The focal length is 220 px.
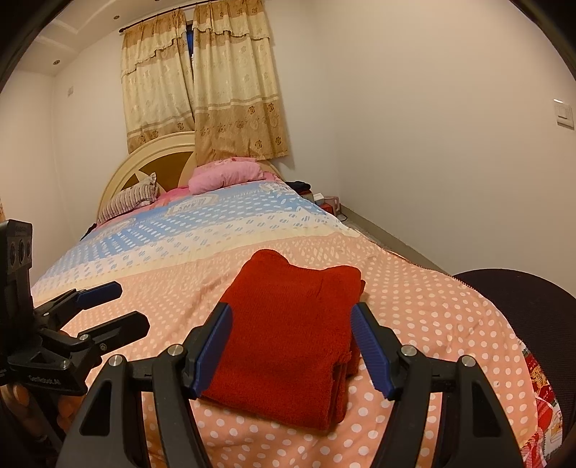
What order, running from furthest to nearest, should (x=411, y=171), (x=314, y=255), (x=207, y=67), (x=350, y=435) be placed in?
1. (x=207, y=67)
2. (x=411, y=171)
3. (x=314, y=255)
4. (x=350, y=435)

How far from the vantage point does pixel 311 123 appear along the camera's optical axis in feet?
6.251

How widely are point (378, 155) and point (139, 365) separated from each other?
171.8 centimetres

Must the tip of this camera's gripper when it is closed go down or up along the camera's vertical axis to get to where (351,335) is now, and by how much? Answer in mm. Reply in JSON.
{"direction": "down", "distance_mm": 63}

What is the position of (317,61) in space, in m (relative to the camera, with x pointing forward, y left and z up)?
(1.607, -0.275, 1.848)

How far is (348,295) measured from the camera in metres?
0.298

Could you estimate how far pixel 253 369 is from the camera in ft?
0.718

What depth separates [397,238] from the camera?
1543 millimetres

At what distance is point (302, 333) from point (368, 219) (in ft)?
5.886

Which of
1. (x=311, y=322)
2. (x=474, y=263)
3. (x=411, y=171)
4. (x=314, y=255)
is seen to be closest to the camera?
(x=311, y=322)

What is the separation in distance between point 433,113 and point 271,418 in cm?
136.4

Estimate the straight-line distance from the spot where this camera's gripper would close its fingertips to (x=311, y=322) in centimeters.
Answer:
14.9

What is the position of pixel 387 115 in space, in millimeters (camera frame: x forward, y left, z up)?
(1186, -649, 887)

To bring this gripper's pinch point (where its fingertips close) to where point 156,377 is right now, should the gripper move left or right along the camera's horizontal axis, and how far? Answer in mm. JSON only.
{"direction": "left", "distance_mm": 48}

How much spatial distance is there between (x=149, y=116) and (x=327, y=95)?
170.8 cm

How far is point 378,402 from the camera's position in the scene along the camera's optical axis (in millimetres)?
189

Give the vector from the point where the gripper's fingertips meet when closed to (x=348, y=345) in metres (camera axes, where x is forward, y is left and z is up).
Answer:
(0.097, -0.064, -0.071)

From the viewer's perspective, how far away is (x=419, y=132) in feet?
3.265

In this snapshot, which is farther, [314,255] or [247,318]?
[314,255]

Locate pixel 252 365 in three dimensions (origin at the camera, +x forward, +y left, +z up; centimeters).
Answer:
(22.3, 4.2, -13.0)

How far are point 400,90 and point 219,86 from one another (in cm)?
148.5

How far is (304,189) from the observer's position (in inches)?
72.43

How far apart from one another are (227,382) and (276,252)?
0.931 ft

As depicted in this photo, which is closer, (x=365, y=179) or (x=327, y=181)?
(x=365, y=179)

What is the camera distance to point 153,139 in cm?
158.4

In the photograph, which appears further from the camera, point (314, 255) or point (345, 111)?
point (345, 111)

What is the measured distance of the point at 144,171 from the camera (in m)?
1.672
